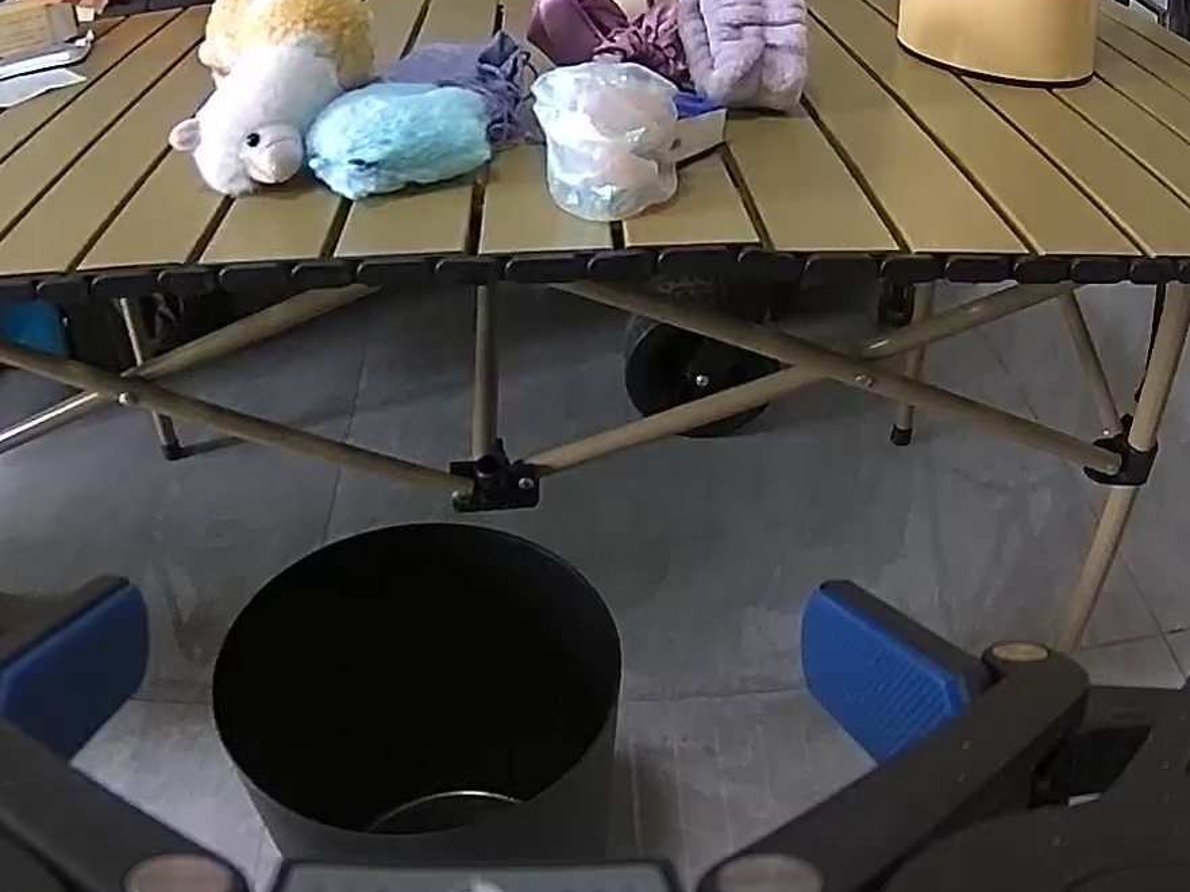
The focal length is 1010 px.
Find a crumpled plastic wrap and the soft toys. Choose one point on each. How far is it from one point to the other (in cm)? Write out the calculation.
Crumpled plastic wrap: at (605, 138), depth ≈ 40.1 cm
Soft toys: at (396, 138), depth ≈ 44.1 cm
Gap in the image plane ≈ 8.9 cm
Depth gap = 44.1 - 40.1 = 4.0 cm
Distance = sqrt(gap in the image plane^2 + depth gap^2) = sqrt(8.9^2 + 4.0^2) = 9.8 cm
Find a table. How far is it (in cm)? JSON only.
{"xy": [1085, 188], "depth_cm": 43.2}
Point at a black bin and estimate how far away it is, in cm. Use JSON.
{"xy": [419, 684], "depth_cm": 64.4}
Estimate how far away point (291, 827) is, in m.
0.44
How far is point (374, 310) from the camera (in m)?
1.38
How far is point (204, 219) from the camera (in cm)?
45.8
